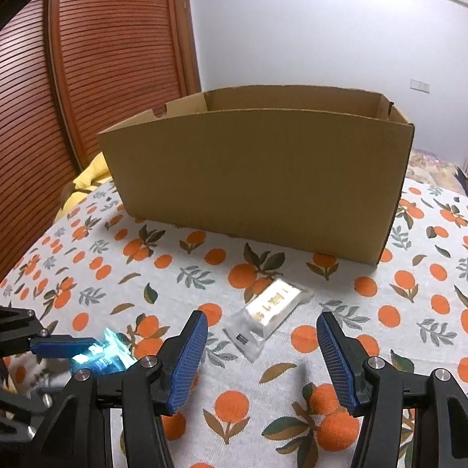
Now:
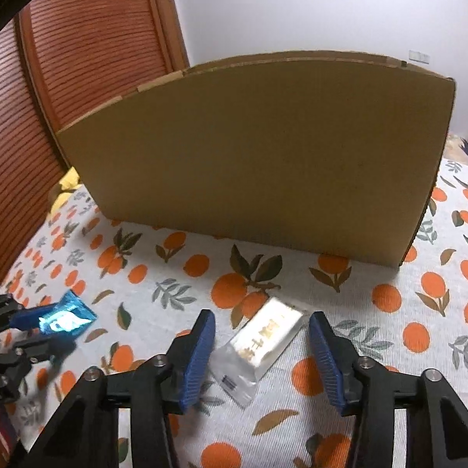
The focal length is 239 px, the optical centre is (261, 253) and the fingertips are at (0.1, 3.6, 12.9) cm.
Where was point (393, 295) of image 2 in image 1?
[371, 285]
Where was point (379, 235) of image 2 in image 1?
[359, 241]
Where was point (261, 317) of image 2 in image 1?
[268, 292]
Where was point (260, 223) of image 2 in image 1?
[269, 226]
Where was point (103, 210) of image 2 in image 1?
[128, 209]
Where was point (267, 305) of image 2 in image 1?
[273, 284]
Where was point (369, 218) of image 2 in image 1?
[351, 225]
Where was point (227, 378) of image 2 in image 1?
[240, 335]
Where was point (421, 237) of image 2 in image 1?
[397, 245]
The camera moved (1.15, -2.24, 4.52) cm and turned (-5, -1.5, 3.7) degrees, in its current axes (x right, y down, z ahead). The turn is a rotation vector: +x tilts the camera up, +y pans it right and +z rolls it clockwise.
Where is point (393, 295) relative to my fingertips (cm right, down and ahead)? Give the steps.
Match in image 1: (371, 285)
Lens distortion: too large to triangulate
Depth by eye ≈ 13.3 cm
Right of the camera ≈ 8.3 cm
Down from the camera ≈ 2.6 cm
Offset = (right, down, depth) - fingertips = (8.3, 2.6, 13.3) - (0.1, 3.6, 12.9) = (8.2, -1.0, 0.4) cm
Is that point where the fingertips would close? no
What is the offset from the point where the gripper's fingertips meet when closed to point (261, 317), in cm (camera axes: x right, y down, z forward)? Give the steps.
Match in image 1: (268, 292)
Lens distortion: small
Corrected for the turn = (268, 292) rotated by (5, 1.5, -3.7) degrees = (276, 270)
Parallax in y = 270 - 317 = -47 px
Pixels from centre = 270 - 253 = 17 px
Depth = (focal length × move down - pixels from centre × move ahead) / parallax = (239 × (-2.24) - 17 × 4.52) / (-47) = (-535.36 - 76.84) / (-47) = -612.2 / (-47) = 13.0 cm
Right of the camera = (x - centre x) × depth / focal length = (261 - 261) × 13.0 / 239 = 0.0 cm
Down from the camera = (y - centre y) × depth / focal length = (317 - 253) × 13.0 / 239 = 3.5 cm
Offset = (right, down, depth) - fingertips = (0.0, 3.5, 13.0) - (0.1, 3.6, 12.9) = (-0.1, -0.1, 0.1) cm
Is that point where the fingertips would close? yes
